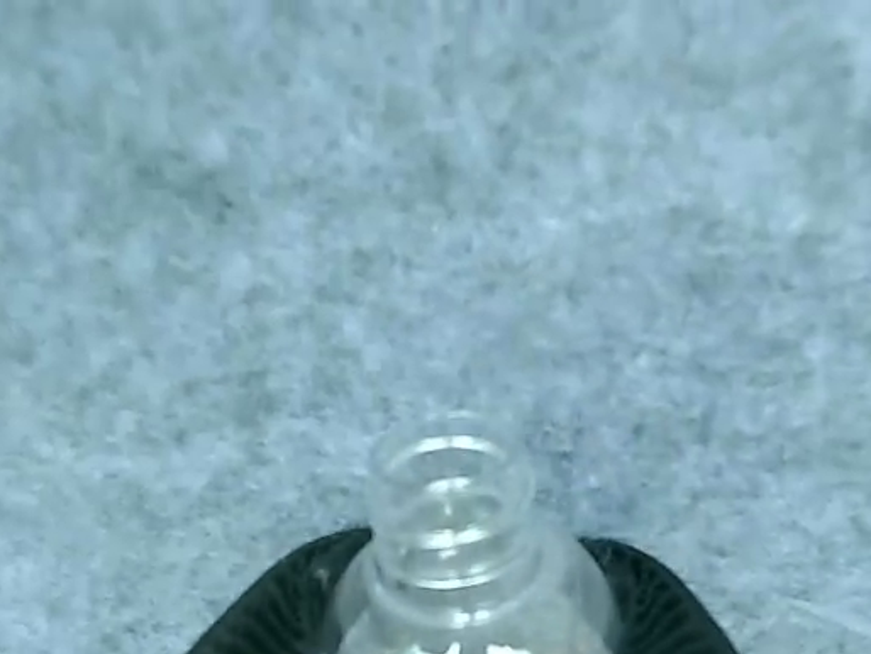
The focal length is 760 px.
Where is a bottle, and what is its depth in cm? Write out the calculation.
Position in the image: (422, 609)
Endpoints: (329, 613), (614, 613)
Apparent span = 614 - 329 = 285 px
Real span ≈ 3.9 cm
Distance = focal length · real span / apparent span = 760 · 3.9 / 285 = 10.4 cm
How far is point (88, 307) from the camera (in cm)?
10.5
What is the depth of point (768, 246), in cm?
9.2
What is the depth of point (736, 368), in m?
0.100
